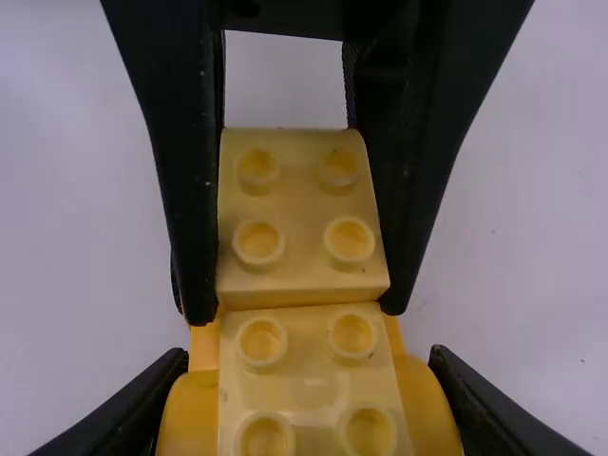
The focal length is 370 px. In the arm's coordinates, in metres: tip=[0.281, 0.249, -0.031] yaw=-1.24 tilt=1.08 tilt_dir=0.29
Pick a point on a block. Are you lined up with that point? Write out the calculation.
Block: pixel (298, 225)
Going straight down, the gripper lands at: (307, 368)
Gap right in the image ≈ -0.004 m
Gap up in the image ≈ 0.016 m
Image right, in the arm's axes = (cos(yaw), sin(yaw)) = (cos(-1.24), sin(-1.24)) = (0.325, -0.946)
Image up, in the arm's axes = (-sin(yaw), cos(yaw)) = (0.946, 0.325)
Move = gap right × image right + gap up × image up = -0.004 × (0.325, -0.946) + 0.016 × (0.946, 0.325) = (0.014, 0.009) m
Target = tip + move = (0.281, 0.249) + (0.014, 0.009) = (0.295, 0.258) m
Length of the move = √(0.014² + 0.009²) = 0.017 m
Lined up (within 0.02 m)? 0.017 < 0.02, so yes
